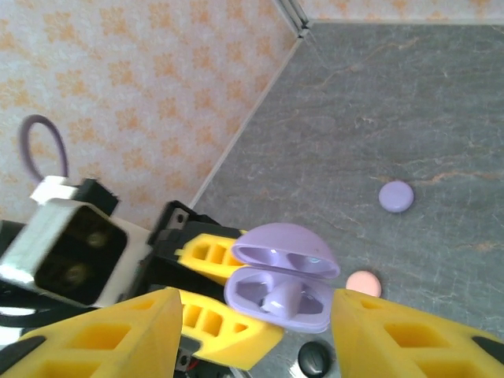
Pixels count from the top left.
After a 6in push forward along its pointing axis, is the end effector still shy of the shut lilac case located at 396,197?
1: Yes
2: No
1: Yes
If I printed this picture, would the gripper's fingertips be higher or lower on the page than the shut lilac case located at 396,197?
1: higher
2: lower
2: lower
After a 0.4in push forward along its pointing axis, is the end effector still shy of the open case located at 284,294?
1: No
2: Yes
2: Yes
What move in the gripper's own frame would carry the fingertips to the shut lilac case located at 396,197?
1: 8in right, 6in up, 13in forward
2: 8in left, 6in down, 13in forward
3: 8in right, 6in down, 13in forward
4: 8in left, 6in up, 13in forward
3: 8in right, 6in down, 13in forward
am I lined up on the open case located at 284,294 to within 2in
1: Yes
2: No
1: Yes
